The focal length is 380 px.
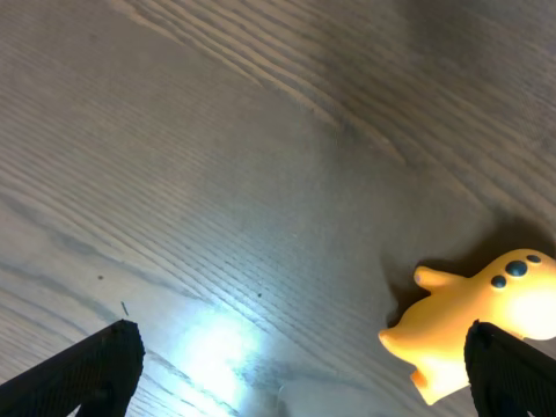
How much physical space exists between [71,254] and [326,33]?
289 mm

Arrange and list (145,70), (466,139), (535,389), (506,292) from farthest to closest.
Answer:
(145,70), (466,139), (506,292), (535,389)

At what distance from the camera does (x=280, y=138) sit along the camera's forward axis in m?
0.318

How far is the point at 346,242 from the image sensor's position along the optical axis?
31.4cm

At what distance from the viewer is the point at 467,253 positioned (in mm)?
306

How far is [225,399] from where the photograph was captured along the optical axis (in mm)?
324

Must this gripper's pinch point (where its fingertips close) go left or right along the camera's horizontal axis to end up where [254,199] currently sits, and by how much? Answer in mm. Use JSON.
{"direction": "left", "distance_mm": 24}

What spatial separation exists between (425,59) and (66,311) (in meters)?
0.375

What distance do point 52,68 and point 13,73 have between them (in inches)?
1.38

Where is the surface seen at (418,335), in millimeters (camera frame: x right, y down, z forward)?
(99, 89, 258)

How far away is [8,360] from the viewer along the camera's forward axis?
1.111 ft

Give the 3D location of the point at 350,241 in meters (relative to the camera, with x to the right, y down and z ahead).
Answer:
(0.061, 0.028, 0.314)

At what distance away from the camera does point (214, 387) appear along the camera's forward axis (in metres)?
0.324

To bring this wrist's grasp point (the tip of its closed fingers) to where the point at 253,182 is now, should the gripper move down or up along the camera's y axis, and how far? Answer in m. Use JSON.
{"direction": "up", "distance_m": 0.056}

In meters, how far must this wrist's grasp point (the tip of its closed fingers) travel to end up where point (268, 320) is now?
0.234

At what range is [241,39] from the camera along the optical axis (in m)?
0.320

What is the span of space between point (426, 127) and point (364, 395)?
0.232 metres

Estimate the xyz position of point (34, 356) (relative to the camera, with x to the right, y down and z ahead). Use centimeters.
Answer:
(-21.2, 12.9, 33.7)

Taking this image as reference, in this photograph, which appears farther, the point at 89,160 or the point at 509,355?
the point at 89,160

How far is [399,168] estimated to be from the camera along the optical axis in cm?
31.0

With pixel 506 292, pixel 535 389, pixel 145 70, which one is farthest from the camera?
pixel 145 70

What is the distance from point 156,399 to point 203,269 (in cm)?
12.0

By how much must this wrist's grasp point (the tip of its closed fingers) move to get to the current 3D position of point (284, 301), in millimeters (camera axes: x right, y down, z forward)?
(1, 45, 224)

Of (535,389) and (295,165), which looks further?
(295,165)

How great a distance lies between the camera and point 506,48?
303 mm

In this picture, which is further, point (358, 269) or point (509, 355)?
point (358, 269)

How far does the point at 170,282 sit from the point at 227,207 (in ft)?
0.263
